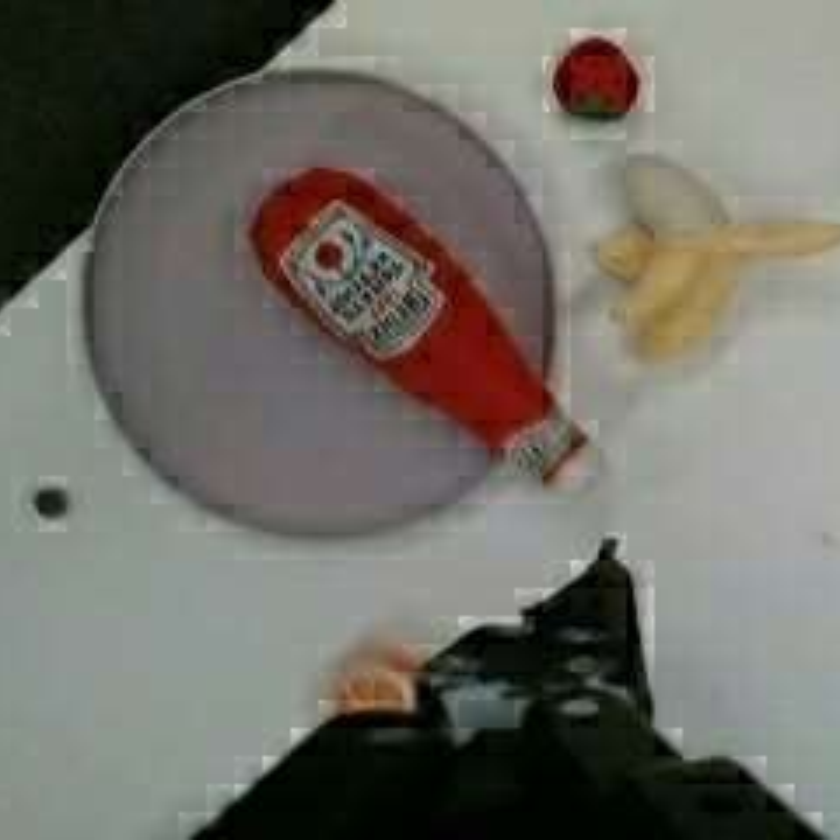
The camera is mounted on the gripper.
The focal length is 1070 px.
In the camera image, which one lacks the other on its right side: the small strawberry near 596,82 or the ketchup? the small strawberry
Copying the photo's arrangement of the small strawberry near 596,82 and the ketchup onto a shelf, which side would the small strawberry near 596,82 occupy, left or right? right
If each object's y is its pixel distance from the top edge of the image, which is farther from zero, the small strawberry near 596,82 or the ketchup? the ketchup
